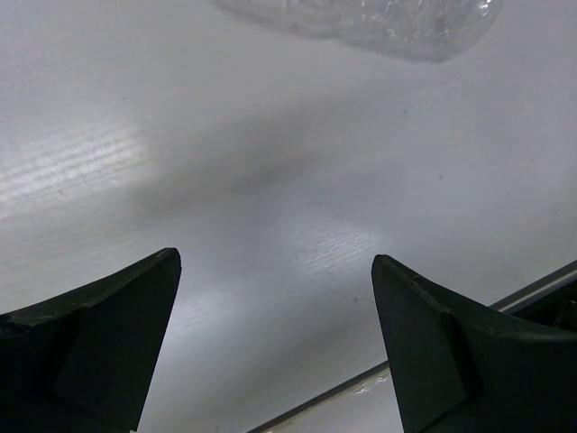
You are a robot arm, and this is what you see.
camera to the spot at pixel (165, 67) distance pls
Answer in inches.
8.4 inches.
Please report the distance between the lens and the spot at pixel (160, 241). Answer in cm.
Approximately 23.0 centimeters.
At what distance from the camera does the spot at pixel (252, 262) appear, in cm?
I'd estimate 25.2 centimeters.
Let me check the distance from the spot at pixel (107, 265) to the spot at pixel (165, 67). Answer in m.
They're about 0.128 meters apart.
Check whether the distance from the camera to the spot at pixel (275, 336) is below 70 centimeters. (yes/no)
Yes
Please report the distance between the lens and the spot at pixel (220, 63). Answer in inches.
Approximately 8.8 inches.
